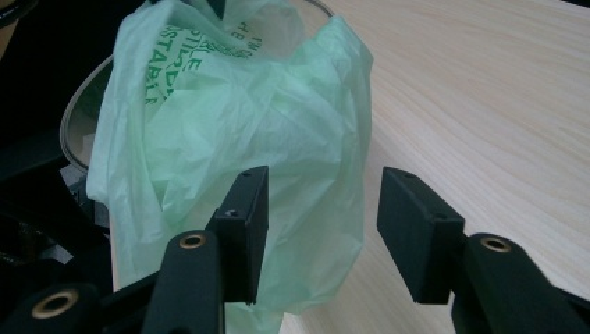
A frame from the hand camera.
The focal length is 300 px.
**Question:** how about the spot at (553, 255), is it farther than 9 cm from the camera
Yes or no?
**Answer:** yes

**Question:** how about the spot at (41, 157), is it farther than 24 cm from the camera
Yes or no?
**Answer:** yes

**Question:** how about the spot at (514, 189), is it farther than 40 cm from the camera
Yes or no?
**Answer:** no

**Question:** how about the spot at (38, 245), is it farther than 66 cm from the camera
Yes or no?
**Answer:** yes

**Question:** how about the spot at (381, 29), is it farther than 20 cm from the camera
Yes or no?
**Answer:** yes

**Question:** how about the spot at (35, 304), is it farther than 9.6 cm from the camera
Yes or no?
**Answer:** no

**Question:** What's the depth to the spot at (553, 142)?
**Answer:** I'd estimate 26.0 cm.

